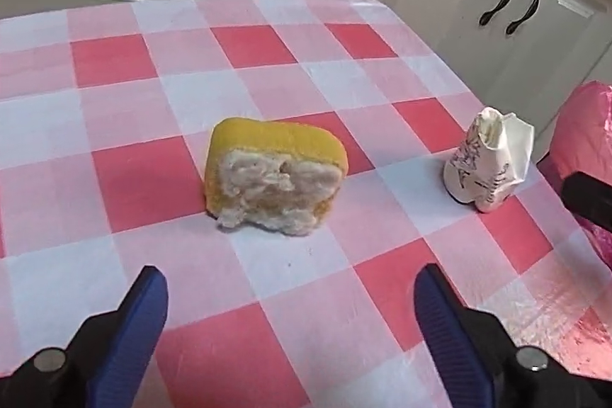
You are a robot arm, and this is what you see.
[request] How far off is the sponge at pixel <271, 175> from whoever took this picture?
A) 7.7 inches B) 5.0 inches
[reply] A
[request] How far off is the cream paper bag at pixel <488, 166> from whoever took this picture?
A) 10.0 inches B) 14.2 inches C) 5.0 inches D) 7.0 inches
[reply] A
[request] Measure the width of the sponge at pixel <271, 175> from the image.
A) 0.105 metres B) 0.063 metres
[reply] B
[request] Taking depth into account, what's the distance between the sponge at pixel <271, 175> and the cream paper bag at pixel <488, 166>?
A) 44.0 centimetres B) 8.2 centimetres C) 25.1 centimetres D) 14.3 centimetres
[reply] D
